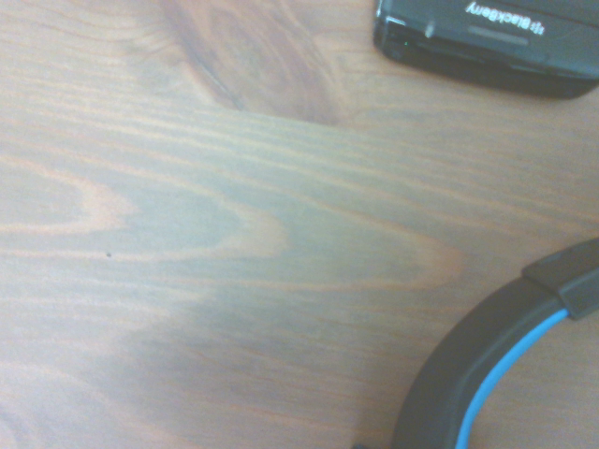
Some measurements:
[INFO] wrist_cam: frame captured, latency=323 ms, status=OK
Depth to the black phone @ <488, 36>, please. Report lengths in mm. 135 mm
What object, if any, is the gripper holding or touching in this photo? No gripper is visible in the photo, and nothing is seen being held.
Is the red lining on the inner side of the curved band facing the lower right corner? The lining on the inner side of the curved band is blue, not red.
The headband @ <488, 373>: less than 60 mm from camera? Nope
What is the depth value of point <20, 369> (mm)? 141 mm
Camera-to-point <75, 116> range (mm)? 140 mm
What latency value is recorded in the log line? 323 ms
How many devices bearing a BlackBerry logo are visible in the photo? One device
